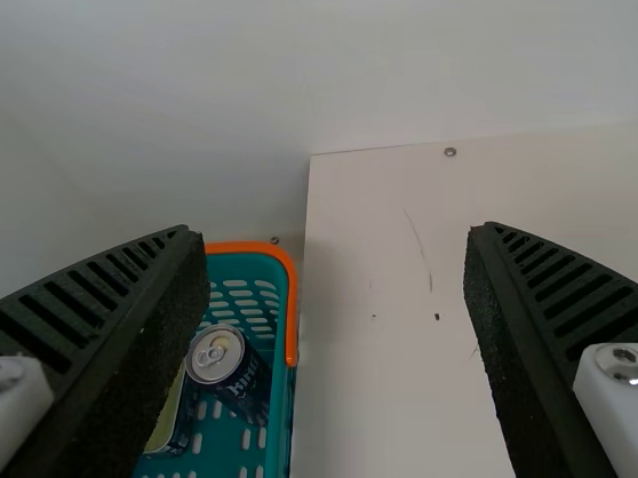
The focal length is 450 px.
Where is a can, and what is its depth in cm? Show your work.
Pixel: (224, 364)
Endpoints: (217, 397), (254, 350)
Size in the image = sqrt((254 - 217)**2 + (397 - 350)**2) = 60 px
Actual size ~ 5.1 cm
Distance = focal length * actual size / size in the image = 450 * 5.1 / 60 = 38.2 cm
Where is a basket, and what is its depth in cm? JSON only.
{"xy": [253, 278], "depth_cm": 44.9}
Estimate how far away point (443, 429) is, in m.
0.348
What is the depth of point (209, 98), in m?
0.486
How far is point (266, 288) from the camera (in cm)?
45.3
